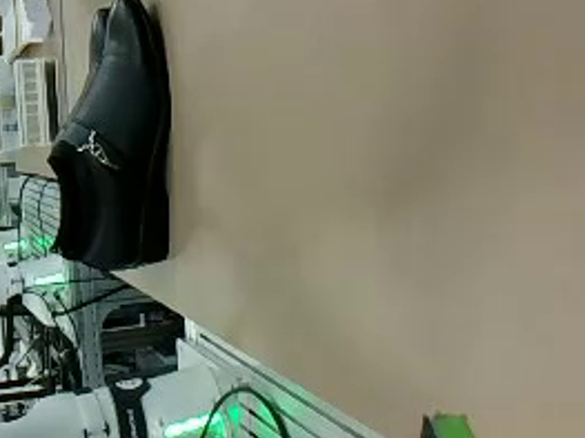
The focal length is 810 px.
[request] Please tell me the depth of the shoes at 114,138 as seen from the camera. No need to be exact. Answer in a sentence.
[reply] Measured from the camera, the shoes at 114,138 is 0.73 m away.
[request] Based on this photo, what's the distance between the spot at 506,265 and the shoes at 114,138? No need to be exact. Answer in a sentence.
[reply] distance from the spot at 506,265 to the shoes at 114,138 is roughly 0.47 m
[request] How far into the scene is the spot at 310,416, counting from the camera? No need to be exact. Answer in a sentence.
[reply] The distance between the lens and the spot at 310,416 is 0.84 m.
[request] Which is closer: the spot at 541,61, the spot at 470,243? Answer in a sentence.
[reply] Looking at the spot at 541,61 and the spot at 470,243, what sits nearer the lens is the spot at 541,61.
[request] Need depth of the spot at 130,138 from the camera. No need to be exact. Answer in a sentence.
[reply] In camera coordinates, the spot at 130,138 has a depth of 0.73 m.
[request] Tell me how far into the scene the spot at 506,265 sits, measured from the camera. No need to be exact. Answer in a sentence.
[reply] Looking through the camera, the spot at 506,265 is about 0.35 m away.
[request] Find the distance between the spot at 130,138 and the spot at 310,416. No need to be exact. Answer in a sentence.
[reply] Taking depth into account, the spot at 130,138 and the spot at 310,416 are 0.35 m apart.
